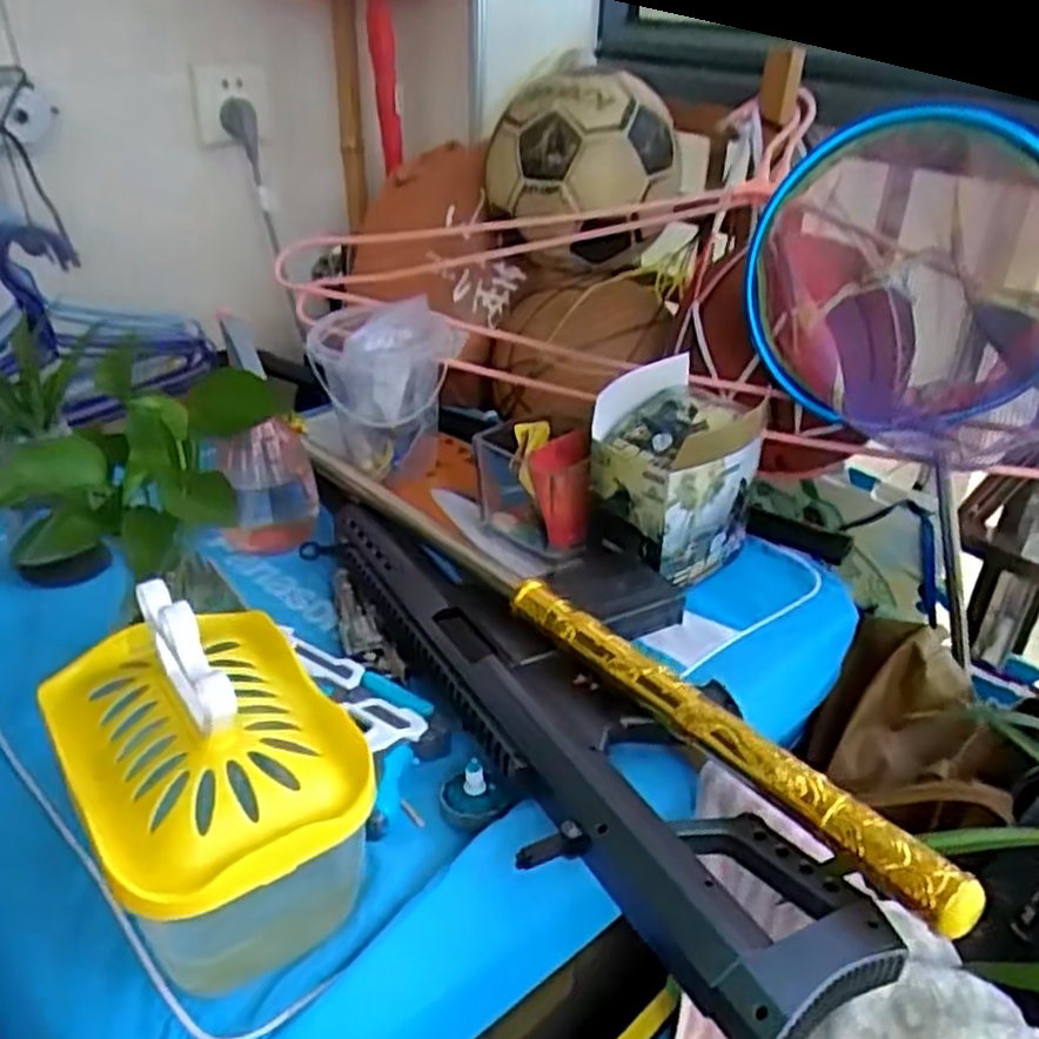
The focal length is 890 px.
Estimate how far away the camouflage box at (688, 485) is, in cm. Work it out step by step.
Edges: (683, 354), (683, 588)
Physical span ≈ 18.6 cm
Span in the image = 588 - 354 = 234 px
Distance from the camera = focal length × physical span / span in the image = 890 × 18.6 / 234 = 70.7 cm
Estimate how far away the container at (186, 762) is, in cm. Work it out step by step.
Edges: (137, 586), (347, 918)
Physical span ≈ 19.5 cm
Span in the image = √((347 - 137)² + (918 - 586)²) = 393 px
Distance from the camera = focal length × physical span / span in the image = 890 × 19.5 / 393 = 44.2 cm
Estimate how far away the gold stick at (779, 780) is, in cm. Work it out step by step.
Edges: (525, 579), (976, 920)
Physical span ≈ 30.9 cm
Span in the image = √((976 - 525)² + (920 - 579)²) = 565 px
Distance from the camera = focal length × physical span / span in the image = 890 × 30.9 / 565 = 48.7 cm
